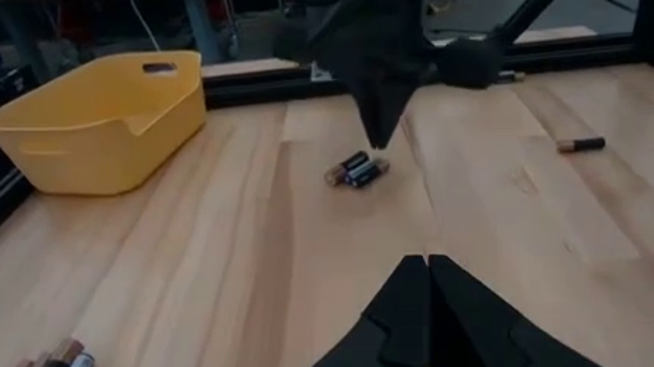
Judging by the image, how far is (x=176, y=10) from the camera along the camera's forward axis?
2.876 m

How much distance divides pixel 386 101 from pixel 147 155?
9.59 inches

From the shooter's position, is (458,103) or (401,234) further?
(458,103)

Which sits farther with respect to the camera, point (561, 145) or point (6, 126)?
point (6, 126)

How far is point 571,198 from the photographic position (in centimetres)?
36.7

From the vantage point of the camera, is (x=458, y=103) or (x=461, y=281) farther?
(x=458, y=103)

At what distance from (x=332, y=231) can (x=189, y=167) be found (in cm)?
19.8

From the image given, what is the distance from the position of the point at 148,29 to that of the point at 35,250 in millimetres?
2702

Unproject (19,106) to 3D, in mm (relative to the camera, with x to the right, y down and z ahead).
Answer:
(-297, -75, 496)

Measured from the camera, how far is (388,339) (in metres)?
0.065

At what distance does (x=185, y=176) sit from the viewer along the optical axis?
19.24 inches

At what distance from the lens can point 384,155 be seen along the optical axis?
0.468 meters

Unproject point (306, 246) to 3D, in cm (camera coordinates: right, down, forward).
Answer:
(-1.5, 4.9, 36.8)

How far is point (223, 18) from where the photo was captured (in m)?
3.469

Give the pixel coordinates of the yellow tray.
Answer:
(98,122)

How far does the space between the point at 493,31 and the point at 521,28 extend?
3.4 centimetres

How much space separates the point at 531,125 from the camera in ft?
1.571

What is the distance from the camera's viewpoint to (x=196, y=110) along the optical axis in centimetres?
56.0
